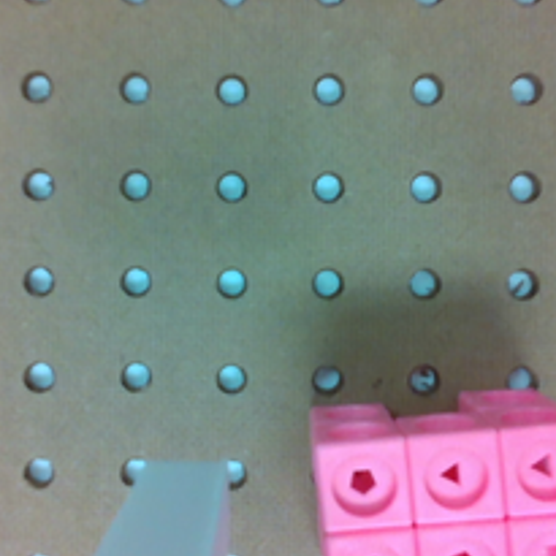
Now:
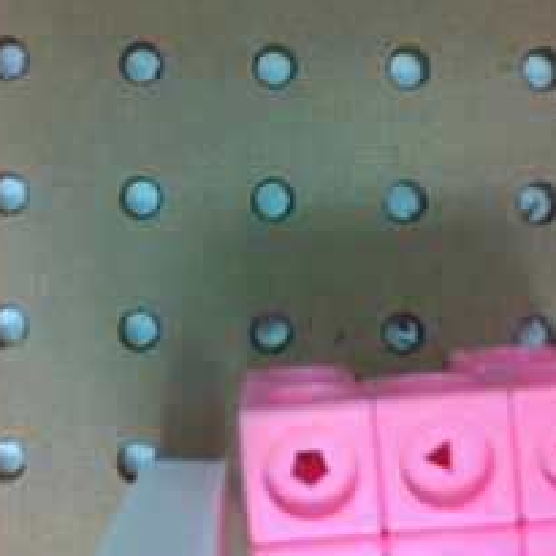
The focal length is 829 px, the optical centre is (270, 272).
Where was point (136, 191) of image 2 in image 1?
[228, 277]
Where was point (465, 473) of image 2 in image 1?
[468, 485]
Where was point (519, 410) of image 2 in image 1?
[504, 443]
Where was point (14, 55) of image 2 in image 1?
[140, 182]
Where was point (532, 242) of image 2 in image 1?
[519, 313]
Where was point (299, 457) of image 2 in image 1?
[355, 474]
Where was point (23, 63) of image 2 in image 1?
[146, 188]
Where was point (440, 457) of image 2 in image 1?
[452, 474]
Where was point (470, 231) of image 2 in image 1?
[473, 306]
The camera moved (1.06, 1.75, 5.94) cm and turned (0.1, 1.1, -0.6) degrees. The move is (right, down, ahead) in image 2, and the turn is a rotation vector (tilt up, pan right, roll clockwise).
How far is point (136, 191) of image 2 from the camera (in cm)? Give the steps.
In image 1: (228, 277)
Lens distortion: small
Without the rotation = (228, 277) rotated by (-0.1, -1.1, 0.6) degrees = (212, 278)
Shift in y = 278 − 191 = 87 px
Pixels from centre = 278 − 272 = 6 px
Depth = (focal length × move down − pixels from centre × move ahead) ÷ shift = (829 × 1.75 − 6 × 5.94) ÷ 87 = (1450.75 − 35.64) ÷ 87 = 1415.11 ÷ 87 = 16.3 cm
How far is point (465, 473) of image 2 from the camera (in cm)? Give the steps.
In image 1: (468, 485)
Lens distortion: small
Without the rotation = (468, 485) rotated by (-0.1, -1.1, 0.6) degrees = (449, 488)
Shift in x = 449 − 465 = -16 px
Pixels from centre = 449 − 270 = 179 px
Depth = (focal length × move right − pixels from centre × move ahead) ÷ shift = (829 × 1.06 − 179 × 5.94) ÷ (-16) = (878.74 − 1063.26) ÷ (-16) = -184.52 ÷ (-16) = 11.5 cm
